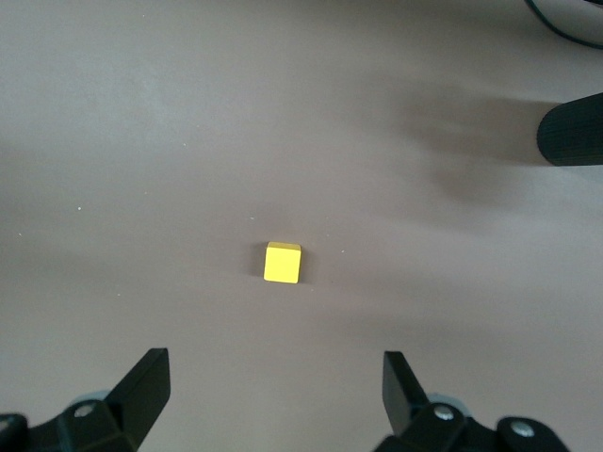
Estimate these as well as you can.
Operator: Would the gripper still be short of the yellow block at (284, 256) after advancing 63 cm in the direction it points? Return a boolean.
Robot: false
Operator: Is the gripper pointing at the yellow block at (284, 256) tightly enough, meaning within 1.3 cm? Return a boolean.
Robot: false
